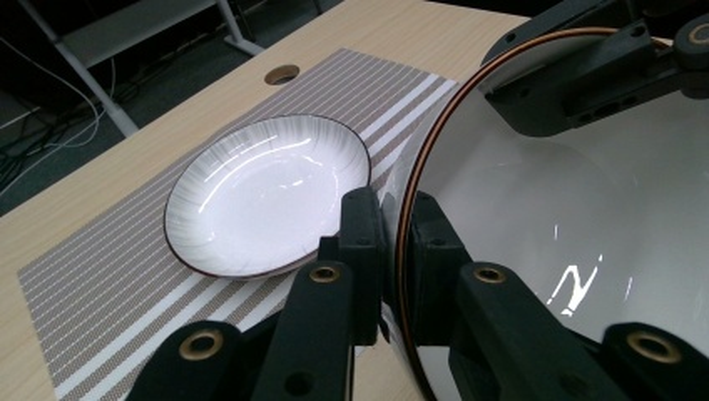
Give me the depth of the white ribbed plate at 268,204. No need to be exact. Reply in plain English.
It's about 327 millimetres away.
What is the distance between the camera and the striped placemat at 99,283? No need to be exact. Reply in plain English.
It's about 314 millimetres away.
Hey, which is nearer the camera, the point at 71,345 or the point at 669,211? Reply in plain English.
The point at 669,211, by the look of it.
Give an estimate of the distance between the striped placemat at 99,283 and the white ribbed plate at 268,204. No need to be exact. Reply in plain English.
My estimate is 161 millimetres.
What's the camera depth reading for the point at 459,231? No need to be exact. Reply in plain English.
I'd say 143 millimetres.
